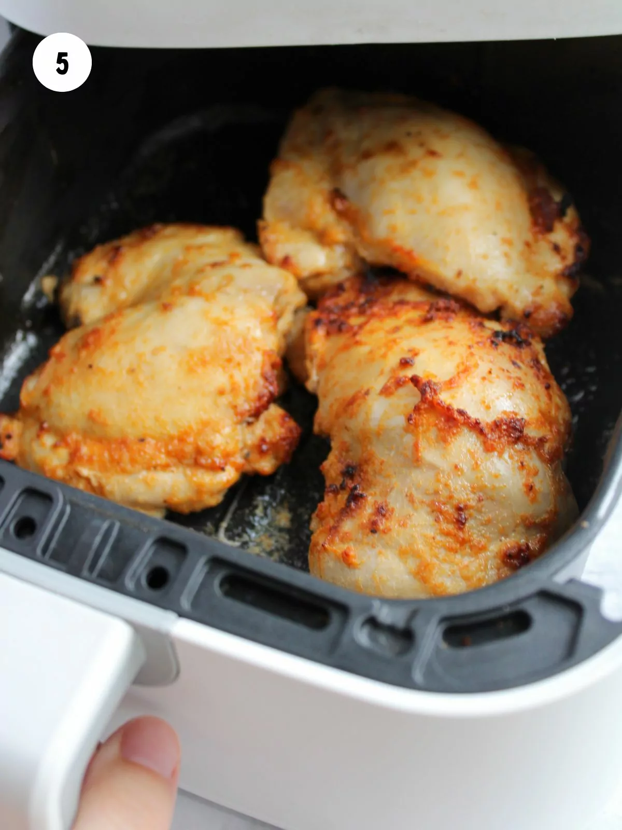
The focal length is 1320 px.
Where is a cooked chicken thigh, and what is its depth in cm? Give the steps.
Location: (421, 207)
Edge pixels: (277, 160), (580, 261)
Size in the image = sqrt((580 - 277)**2 + (261 - 160)**2) = 319 px
Actual size ~ 10.0 cm
Depth = focal length * actual size / size in the image = 1320 * 10.0 / 319 = 41.4 cm
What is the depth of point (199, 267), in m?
0.414
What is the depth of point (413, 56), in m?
0.454
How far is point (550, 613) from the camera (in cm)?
29.6
